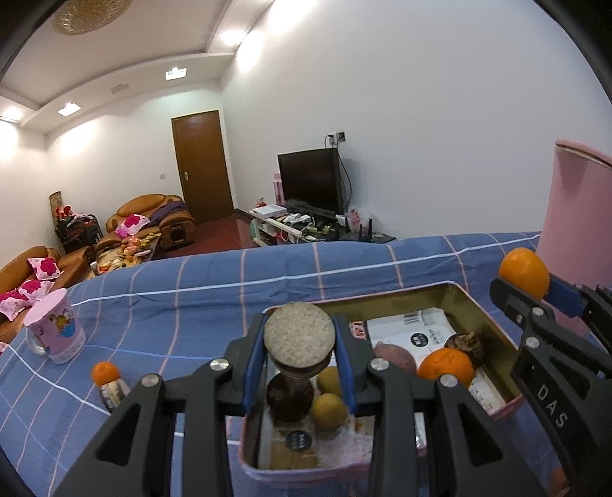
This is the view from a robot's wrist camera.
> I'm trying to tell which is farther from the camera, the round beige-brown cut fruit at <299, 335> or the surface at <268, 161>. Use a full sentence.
Comparing the surface at <268, 161> and the round beige-brown cut fruit at <299, 335>, the more distant object is the surface at <268, 161>.
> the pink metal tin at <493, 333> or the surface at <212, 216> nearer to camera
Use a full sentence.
In this photo, of the pink metal tin at <493, 333> and the surface at <212, 216>, the one closer to the camera is the pink metal tin at <493, 333>.
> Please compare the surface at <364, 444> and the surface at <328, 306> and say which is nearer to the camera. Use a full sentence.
Between the surface at <364, 444> and the surface at <328, 306>, the one that comes first in depth is the surface at <364, 444>.
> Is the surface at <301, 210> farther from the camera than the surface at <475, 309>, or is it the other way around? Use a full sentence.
Seen from the camera, of the surface at <301, 210> and the surface at <475, 309> the further one is the surface at <301, 210>.
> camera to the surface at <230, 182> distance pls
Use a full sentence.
The distance from the camera to the surface at <230, 182> is 411.6 centimeters.
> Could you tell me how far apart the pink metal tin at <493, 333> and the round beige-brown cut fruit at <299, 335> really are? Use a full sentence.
In the real scene, the pink metal tin at <493, 333> and the round beige-brown cut fruit at <299, 335> are separated by 17.1 centimeters, point to point.
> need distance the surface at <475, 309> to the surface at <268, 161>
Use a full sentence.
The surface at <268, 161> lies at a distance from the surface at <475, 309> of about 272.7 centimeters.
